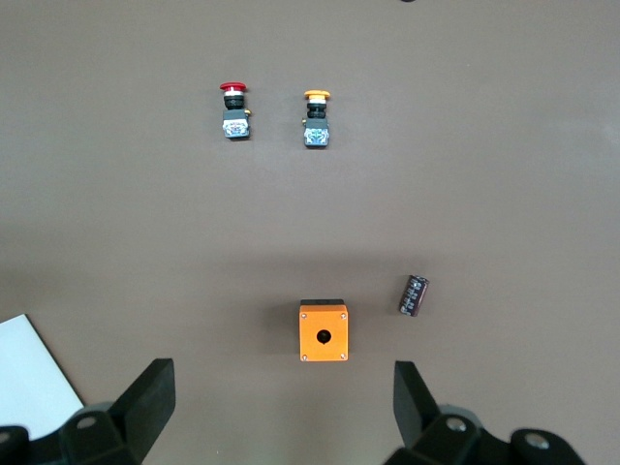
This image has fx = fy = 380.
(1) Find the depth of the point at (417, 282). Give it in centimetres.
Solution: Approximately 59.4 cm
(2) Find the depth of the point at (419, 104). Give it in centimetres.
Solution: Approximately 57.9 cm
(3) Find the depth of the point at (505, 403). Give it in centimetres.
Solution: Approximately 65.0 cm
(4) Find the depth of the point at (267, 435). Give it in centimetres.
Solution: Approximately 65.2 cm
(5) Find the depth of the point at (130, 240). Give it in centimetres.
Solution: Approximately 60.2 cm
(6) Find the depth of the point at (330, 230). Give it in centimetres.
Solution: Approximately 60.4 cm
